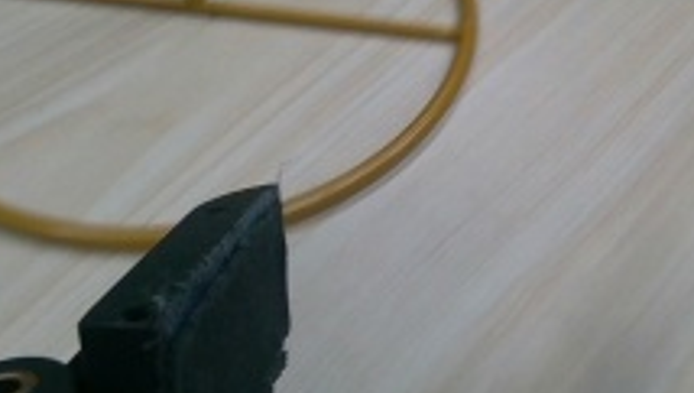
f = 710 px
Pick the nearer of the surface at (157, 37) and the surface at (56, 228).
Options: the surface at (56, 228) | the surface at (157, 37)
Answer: the surface at (56, 228)
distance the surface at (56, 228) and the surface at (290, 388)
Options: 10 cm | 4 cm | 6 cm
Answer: 6 cm
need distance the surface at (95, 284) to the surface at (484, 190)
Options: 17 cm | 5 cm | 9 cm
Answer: 9 cm
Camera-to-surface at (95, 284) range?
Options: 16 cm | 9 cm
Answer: 16 cm
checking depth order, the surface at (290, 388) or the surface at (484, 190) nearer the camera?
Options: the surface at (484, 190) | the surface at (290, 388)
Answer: the surface at (290, 388)
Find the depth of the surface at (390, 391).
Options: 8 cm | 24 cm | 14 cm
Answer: 14 cm
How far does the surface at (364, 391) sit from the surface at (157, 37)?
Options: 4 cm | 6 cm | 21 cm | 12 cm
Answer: 12 cm
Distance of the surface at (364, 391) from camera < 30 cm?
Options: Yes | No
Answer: Yes
